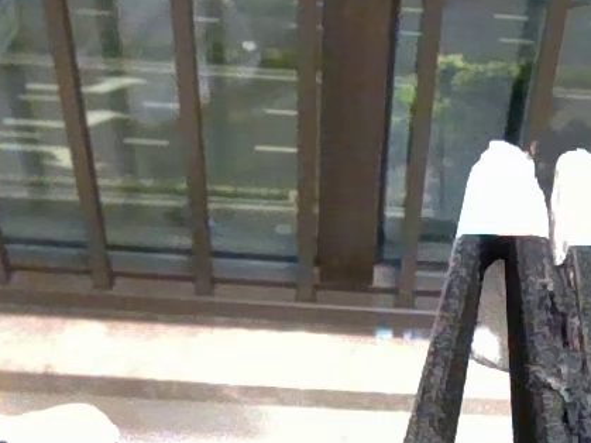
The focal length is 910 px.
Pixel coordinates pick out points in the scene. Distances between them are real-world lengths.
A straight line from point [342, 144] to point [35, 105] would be 360 mm long.
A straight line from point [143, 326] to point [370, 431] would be 327 mm long.
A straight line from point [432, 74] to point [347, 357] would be 372 mm long.
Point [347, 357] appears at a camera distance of 1136 mm.
